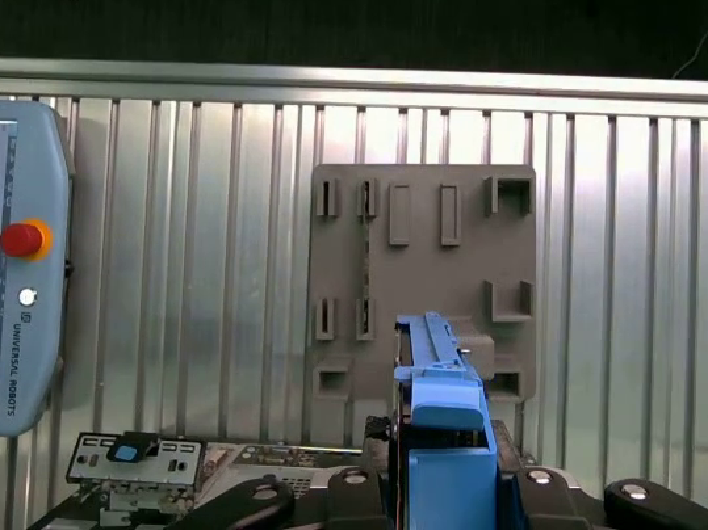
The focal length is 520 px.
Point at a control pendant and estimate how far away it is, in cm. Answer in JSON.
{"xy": [24, 268], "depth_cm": 44.7}
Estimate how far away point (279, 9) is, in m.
1.32
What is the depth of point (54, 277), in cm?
44.7
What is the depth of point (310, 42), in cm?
131.8
